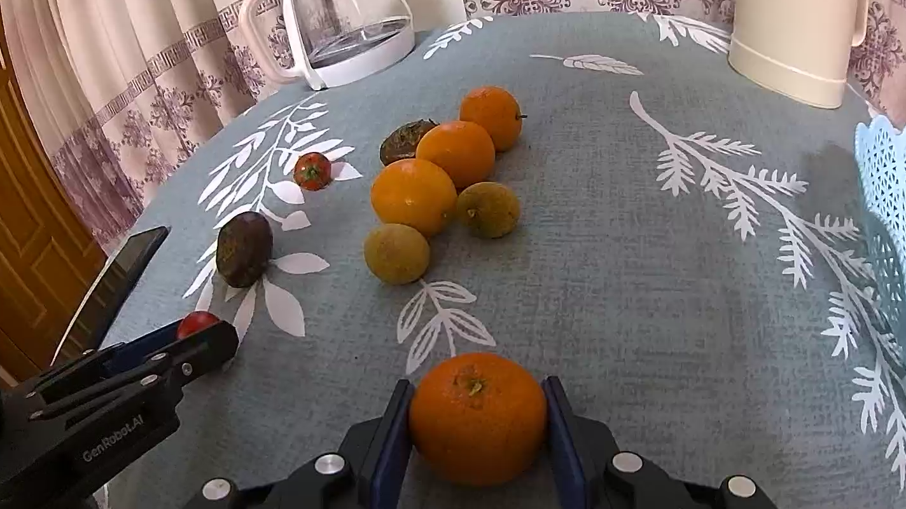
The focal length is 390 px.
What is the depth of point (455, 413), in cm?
9.4
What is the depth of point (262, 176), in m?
0.28
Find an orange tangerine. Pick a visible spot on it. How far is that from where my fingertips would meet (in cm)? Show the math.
Where the fingertips would meet: pixel (481, 396), depth ≈ 12.9 cm
Orange tangerine: pixel (478, 416), depth ≈ 9.3 cm
Ahead = object depth - fingertip depth = 9.3 - 12.9 = -3.6 cm
Right of the fingertips ≈ -0.1 cm
Down from the fingertips ≈ -0.5 cm
Total distance = √(ahead² + right² + down²) = √((-3.6)² + (-0.1)² + (-0.5)²) = 3.6 cm
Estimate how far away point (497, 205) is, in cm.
16.3
